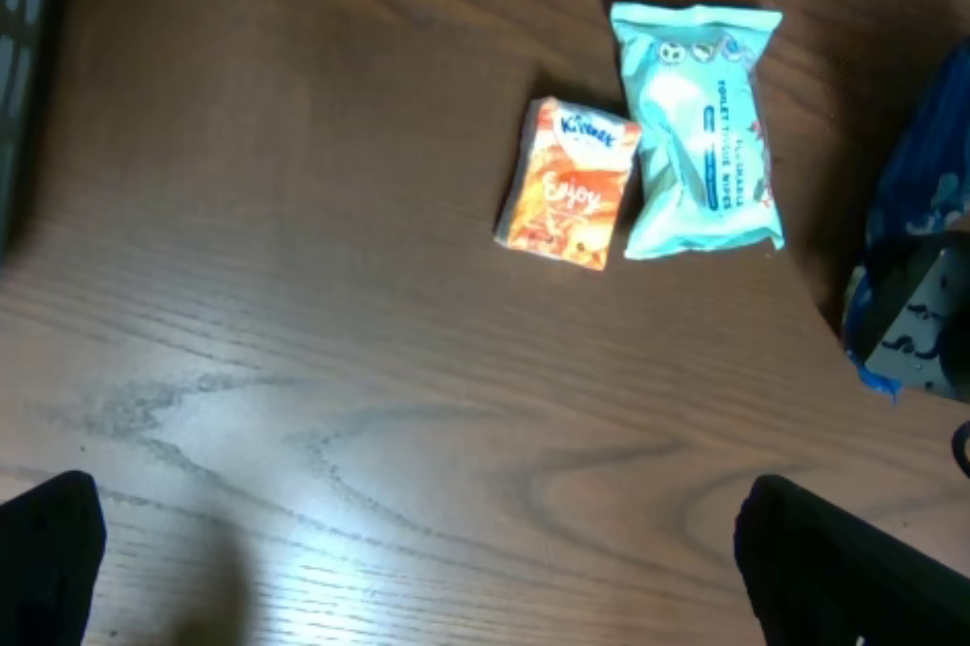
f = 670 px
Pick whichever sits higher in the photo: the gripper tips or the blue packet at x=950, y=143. In the photo, the blue packet at x=950, y=143 appears higher than the gripper tips.
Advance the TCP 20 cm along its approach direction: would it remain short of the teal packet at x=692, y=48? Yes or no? Yes.
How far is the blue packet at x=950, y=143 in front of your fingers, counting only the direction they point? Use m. Estimated 0.260 m.
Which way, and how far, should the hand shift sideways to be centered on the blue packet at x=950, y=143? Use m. 0.269 m right, approximately.
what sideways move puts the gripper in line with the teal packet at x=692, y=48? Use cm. It's 12.8 cm right.
